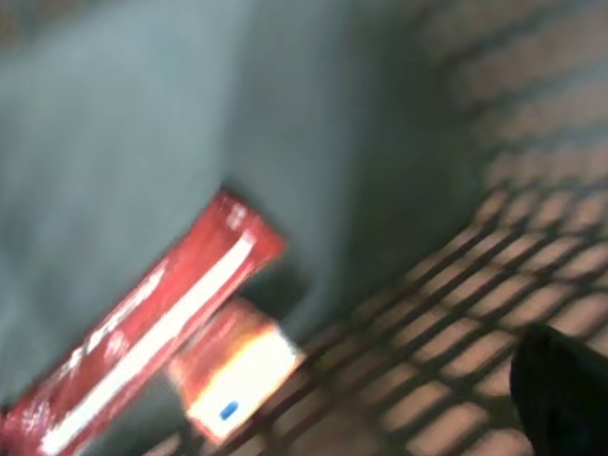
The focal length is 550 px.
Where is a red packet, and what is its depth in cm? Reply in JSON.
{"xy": [41, 431], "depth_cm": 28.0}
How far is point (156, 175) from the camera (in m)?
0.32
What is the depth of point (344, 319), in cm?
32.1
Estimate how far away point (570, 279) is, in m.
0.24
